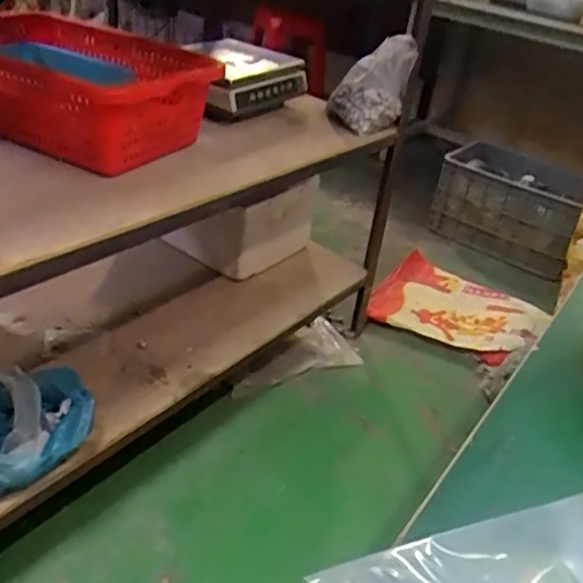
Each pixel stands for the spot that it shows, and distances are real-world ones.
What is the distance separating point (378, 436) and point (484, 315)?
1.604 ft

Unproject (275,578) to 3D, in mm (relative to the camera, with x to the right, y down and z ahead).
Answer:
(-28, 501, 1074)

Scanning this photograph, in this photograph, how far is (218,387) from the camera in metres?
1.416

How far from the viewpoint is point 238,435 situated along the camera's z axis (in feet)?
4.301

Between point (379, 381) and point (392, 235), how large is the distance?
2.828 ft

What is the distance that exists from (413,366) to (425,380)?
5.5 centimetres

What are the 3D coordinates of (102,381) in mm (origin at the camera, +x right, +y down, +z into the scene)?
(-352, 167, 1145)

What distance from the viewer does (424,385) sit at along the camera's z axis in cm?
156.5

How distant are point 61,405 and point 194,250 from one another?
0.643 meters

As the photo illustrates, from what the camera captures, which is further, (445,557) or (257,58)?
(257,58)

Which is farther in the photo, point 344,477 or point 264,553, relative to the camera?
point 344,477

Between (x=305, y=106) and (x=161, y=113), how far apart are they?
42.5 cm

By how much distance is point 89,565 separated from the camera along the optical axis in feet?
3.508

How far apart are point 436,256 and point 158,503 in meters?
1.332

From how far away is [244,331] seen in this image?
1356 mm

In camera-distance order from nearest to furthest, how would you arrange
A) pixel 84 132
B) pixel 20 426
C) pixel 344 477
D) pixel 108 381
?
pixel 20 426
pixel 84 132
pixel 108 381
pixel 344 477

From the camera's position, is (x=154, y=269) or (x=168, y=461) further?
(x=154, y=269)

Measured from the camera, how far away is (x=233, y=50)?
60.43 inches

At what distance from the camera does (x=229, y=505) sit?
1177mm

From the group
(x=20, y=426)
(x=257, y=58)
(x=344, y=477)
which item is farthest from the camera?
(x=257, y=58)

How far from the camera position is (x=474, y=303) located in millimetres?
1757

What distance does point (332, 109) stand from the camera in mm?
1478

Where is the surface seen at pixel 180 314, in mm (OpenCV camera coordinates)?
(-253, 52, 1407)
